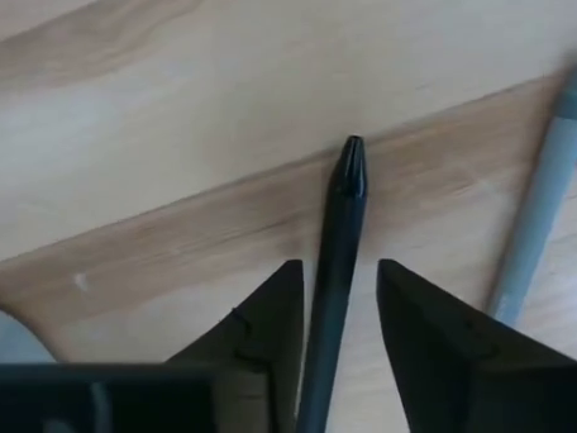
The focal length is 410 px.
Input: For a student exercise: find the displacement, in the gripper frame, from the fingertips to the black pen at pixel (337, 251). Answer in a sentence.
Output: Move the gripper 1 mm to the left, 7 mm up and 3 mm forward.
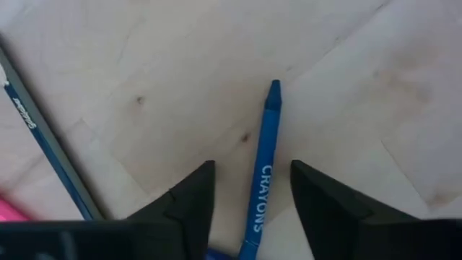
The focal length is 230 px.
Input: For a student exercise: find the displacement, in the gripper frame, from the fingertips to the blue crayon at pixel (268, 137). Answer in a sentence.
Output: Move the gripper 5 mm to the right, 20 mm up and 7 mm back.
